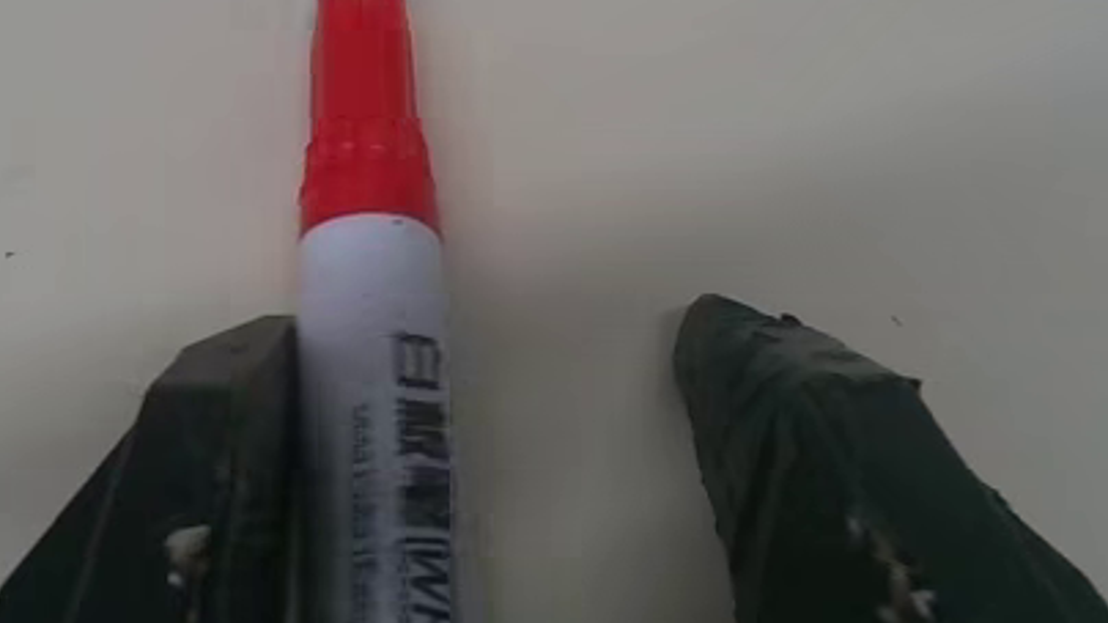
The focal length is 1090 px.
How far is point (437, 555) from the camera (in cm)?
8.9
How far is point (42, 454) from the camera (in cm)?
10.4
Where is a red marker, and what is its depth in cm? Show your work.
Pixel: (388, 500)
Edge pixels: (303, 439), (451, 433)
Apparent span = √((451 - 303)² + (439 - 433)²) = 148 px
Actual span ≈ 1.3 cm
Depth = focal length × actual span / apparent span = 1090 × 1.3 / 148 = 9.6 cm
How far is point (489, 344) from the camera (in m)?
0.11
